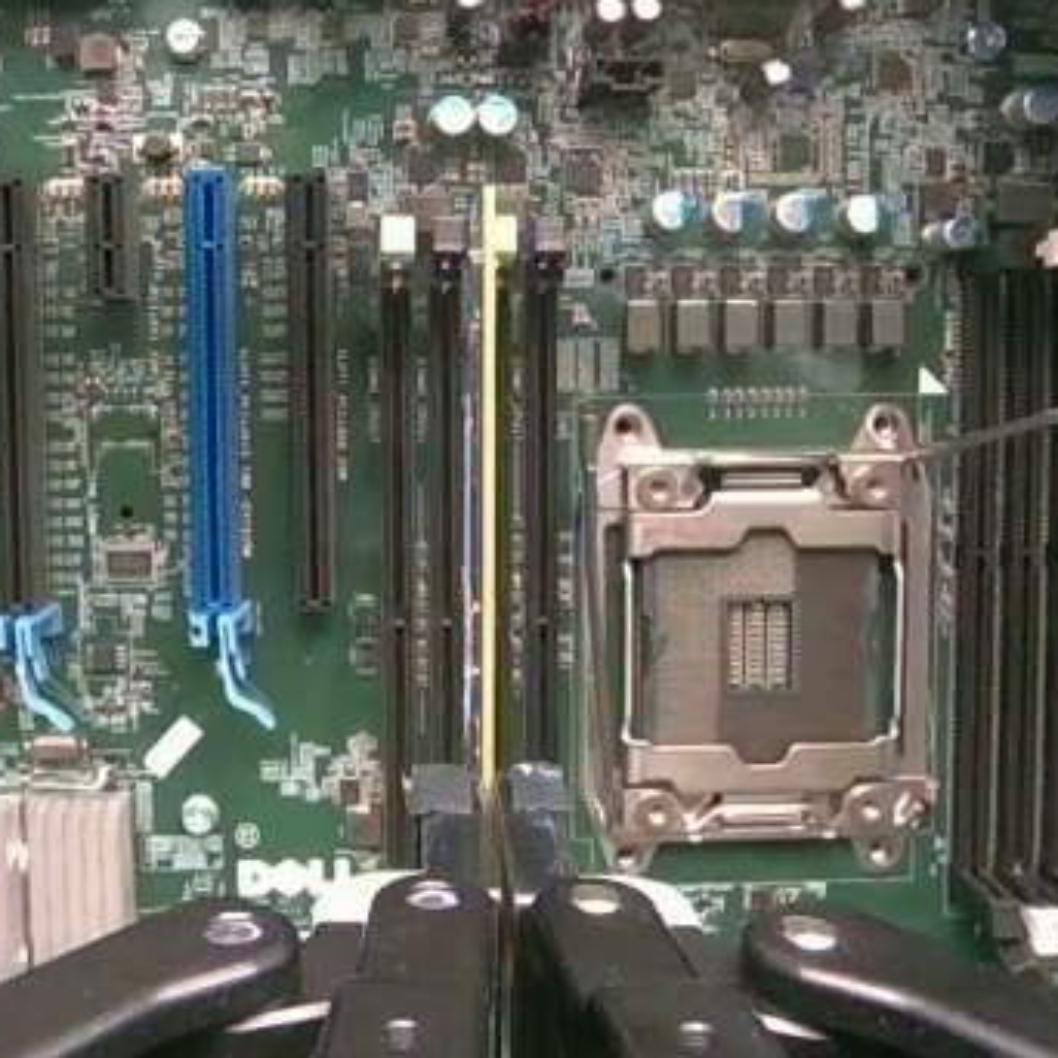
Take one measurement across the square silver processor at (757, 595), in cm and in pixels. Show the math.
Physical size ≈ 8.4 cm
Opposite edges: (757, 453), (757, 839)
Size in the image = 839 - 453 = 386 px
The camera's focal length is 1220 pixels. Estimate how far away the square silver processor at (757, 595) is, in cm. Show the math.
Depth = focal length * physical size / size in the image = 1220 * 8.4 / 386 = 26.5 cm
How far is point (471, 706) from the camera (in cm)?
25.9
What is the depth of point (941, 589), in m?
0.266
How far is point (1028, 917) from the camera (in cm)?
25.4
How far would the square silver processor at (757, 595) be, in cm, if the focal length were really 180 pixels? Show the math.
Depth = focal length * physical size / size in the image = 180 * 8.4 / 386 = 3.9 cm
